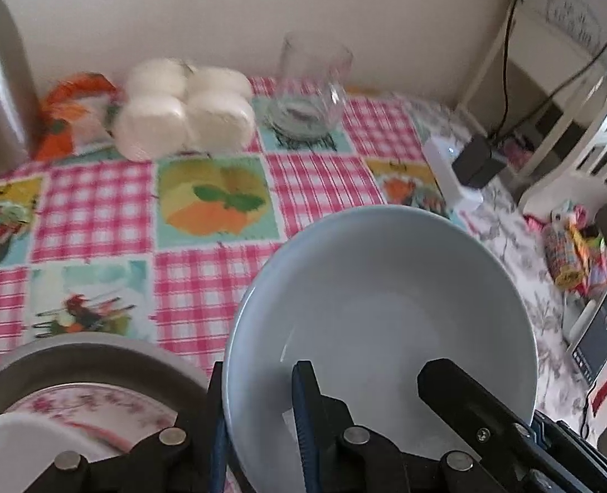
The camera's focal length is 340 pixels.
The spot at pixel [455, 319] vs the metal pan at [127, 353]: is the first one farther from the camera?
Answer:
Nope.
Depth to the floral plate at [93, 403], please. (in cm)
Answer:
17.3 centimeters.
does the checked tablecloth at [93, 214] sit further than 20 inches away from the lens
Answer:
Nope.
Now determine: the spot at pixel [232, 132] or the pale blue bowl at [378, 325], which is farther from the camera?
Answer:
The spot at pixel [232, 132].
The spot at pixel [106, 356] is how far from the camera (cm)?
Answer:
18.4 centimeters.
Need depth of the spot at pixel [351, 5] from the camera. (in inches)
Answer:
17.6 inches.
